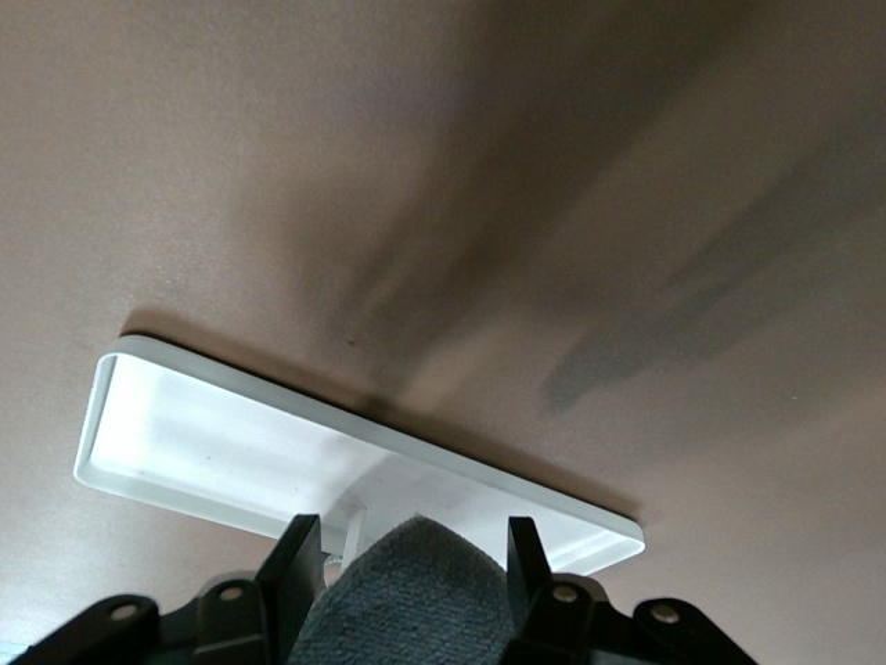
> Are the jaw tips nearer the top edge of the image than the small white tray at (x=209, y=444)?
No.
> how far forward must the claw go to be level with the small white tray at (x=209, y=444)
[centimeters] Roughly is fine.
About 5 centimeters.
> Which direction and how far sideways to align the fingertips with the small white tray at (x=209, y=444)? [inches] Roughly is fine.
3 inches left.
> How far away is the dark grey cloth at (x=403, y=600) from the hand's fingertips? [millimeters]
About 17 millimeters.
